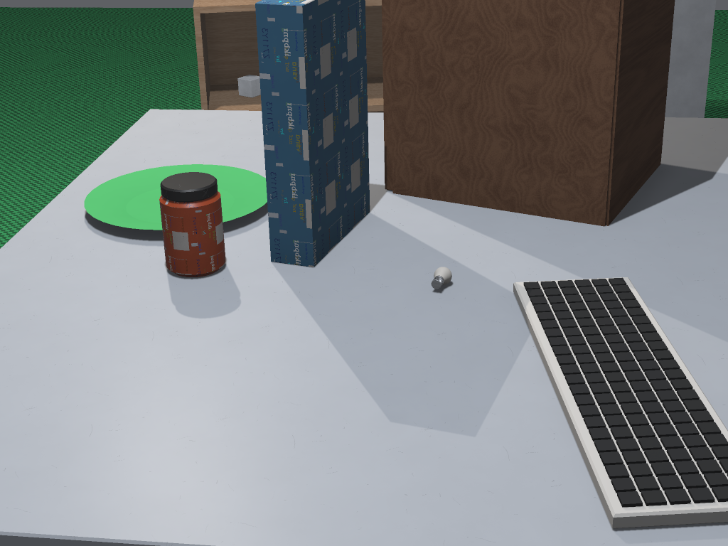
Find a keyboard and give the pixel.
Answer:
(629, 403)

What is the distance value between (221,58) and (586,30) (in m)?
1.426

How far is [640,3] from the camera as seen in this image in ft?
4.642

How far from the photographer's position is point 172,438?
3.375 feet

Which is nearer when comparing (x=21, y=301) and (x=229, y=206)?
(x=21, y=301)

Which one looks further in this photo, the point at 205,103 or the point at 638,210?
the point at 205,103

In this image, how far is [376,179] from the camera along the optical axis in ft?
5.390

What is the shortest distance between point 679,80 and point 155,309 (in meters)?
2.000

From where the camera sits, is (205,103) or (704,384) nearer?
(704,384)

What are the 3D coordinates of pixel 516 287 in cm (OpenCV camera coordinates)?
(16.8, 1.6, 127.0)

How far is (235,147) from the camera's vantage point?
1793 mm

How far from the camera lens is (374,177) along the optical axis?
165.1 cm

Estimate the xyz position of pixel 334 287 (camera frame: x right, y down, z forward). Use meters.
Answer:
(-0.034, 0.017, 1.312)

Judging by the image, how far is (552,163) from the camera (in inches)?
57.56

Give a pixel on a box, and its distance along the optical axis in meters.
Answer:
[313,124], 1.309 meters

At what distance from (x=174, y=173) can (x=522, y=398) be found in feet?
2.482

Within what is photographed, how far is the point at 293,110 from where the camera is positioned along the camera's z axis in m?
1.291

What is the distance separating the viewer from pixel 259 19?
126.2 cm

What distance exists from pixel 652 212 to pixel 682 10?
4.941ft
